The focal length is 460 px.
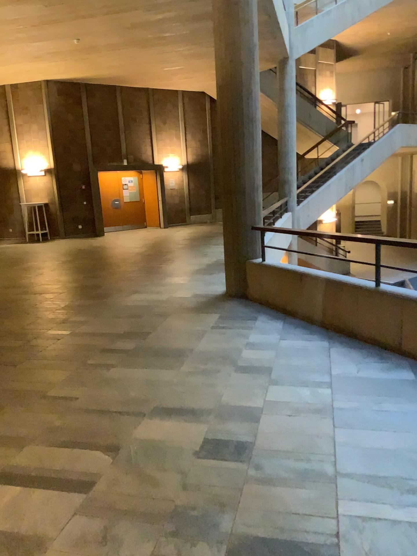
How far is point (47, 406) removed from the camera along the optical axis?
3305mm

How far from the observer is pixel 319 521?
6.70 ft

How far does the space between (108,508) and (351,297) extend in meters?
2.97

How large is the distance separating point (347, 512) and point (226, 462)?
27.2 inches

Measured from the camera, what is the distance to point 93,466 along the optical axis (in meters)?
2.54

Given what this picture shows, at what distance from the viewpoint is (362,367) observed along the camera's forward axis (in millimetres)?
3678

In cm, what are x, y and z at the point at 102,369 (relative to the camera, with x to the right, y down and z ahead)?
(-89, 82, 389)

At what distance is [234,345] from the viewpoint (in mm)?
4309

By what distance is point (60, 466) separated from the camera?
101 inches

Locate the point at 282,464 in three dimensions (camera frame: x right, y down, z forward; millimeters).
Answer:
(401, 1034, 2471)

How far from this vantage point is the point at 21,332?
495 centimetres

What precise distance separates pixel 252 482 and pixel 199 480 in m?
0.27

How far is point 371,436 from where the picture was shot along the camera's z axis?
8.82 feet

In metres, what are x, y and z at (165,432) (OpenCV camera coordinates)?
(-0.26, 0.99, 2.86)

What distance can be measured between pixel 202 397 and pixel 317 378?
91 centimetres

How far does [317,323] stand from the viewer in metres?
4.80

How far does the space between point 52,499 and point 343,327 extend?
121 inches
